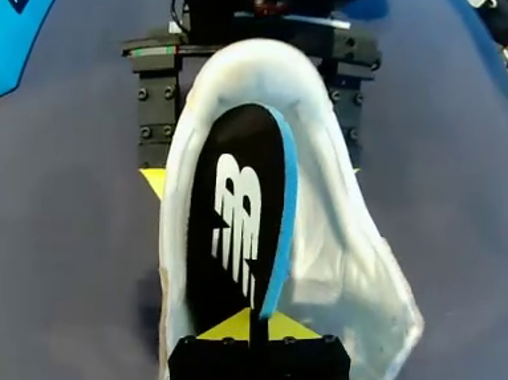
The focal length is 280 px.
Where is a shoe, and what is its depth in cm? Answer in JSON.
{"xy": [250, 84], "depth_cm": 9.7}
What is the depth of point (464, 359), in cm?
18.9
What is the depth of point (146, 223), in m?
0.187
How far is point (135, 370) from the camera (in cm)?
16.7
